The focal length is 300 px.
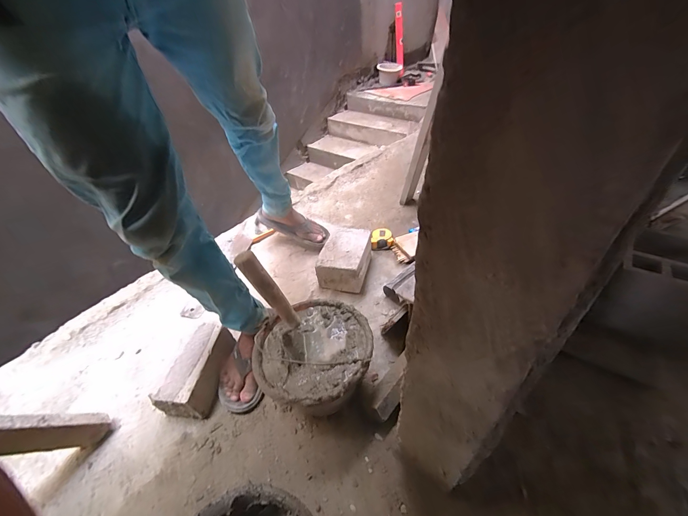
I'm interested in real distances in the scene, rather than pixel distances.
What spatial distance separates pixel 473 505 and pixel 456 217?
1.862 feet

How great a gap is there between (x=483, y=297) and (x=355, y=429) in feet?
1.696

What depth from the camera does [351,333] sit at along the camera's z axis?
631 mm

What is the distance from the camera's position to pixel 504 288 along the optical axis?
0.688ft

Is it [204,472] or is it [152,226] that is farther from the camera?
[204,472]

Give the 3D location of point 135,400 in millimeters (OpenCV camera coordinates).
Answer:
(-496, 339, 710)

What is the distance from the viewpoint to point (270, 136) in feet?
2.333

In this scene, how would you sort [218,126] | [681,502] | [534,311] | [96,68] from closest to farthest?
[534,311]
[96,68]
[681,502]
[218,126]

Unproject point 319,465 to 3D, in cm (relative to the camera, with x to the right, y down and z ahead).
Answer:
(-4.9, 40.7, 58.5)

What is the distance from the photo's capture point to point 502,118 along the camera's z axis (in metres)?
0.157

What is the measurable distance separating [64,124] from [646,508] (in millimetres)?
1028

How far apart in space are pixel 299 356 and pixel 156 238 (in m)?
0.333

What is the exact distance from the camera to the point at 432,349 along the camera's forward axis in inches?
12.38

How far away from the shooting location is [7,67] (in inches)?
12.54

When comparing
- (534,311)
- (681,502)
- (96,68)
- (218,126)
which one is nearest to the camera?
(534,311)

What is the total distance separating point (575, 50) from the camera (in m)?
0.123

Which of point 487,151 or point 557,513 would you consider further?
point 557,513

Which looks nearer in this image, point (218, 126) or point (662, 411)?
point (662, 411)

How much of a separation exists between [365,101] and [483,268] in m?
2.657

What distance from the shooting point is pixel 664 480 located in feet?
1.731

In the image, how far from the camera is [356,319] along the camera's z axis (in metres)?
0.649

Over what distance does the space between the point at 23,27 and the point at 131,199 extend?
0.193m

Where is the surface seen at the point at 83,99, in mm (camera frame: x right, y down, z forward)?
(-315, -191, 361)
